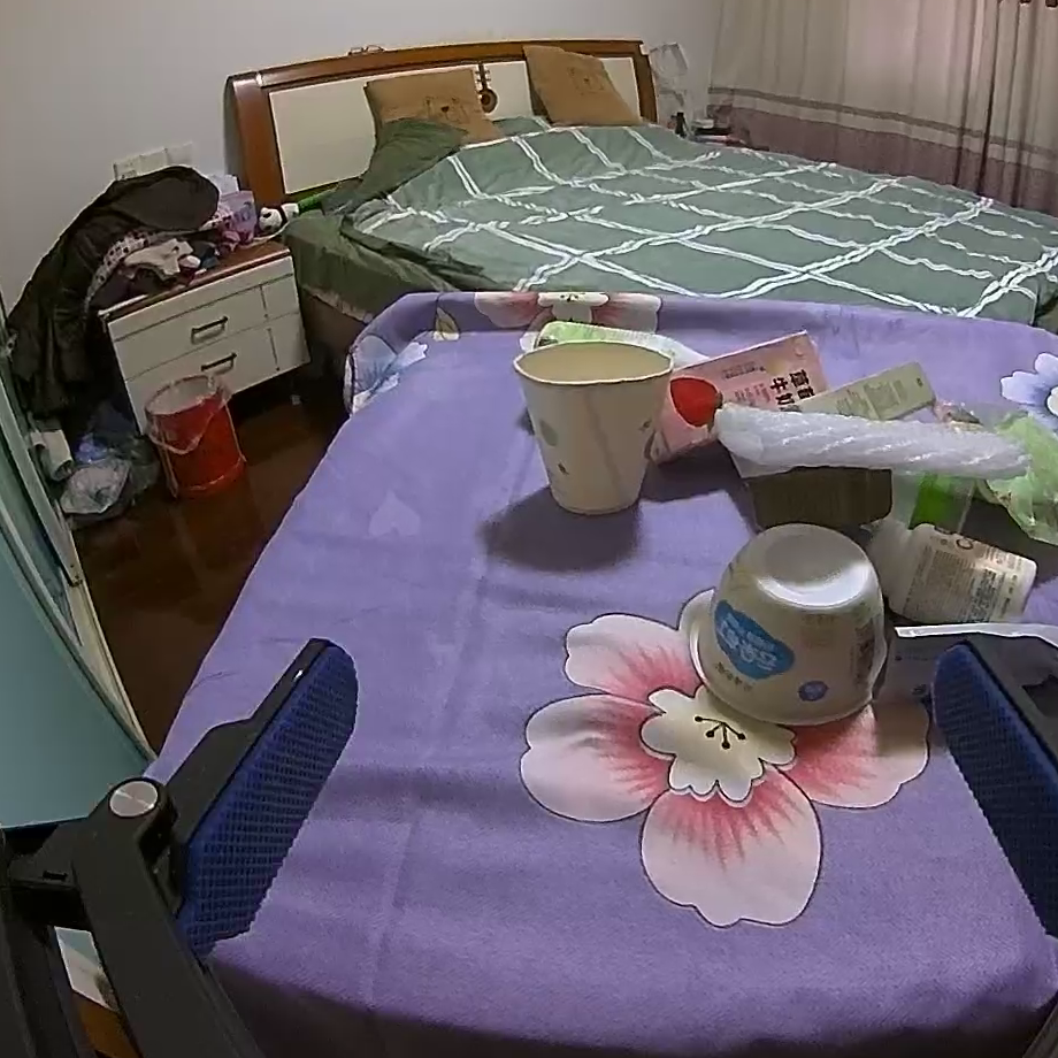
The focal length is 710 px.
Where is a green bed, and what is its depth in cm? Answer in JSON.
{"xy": [711, 216], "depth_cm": 173.7}
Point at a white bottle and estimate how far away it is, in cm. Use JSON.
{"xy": [964, 579], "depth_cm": 29.7}
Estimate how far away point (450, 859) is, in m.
0.223
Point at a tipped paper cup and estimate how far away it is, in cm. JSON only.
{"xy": [791, 630], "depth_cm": 27.0}
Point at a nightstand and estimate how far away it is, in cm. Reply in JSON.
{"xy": [205, 331], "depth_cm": 166.0}
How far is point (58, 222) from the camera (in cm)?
150.7
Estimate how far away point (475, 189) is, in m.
1.959
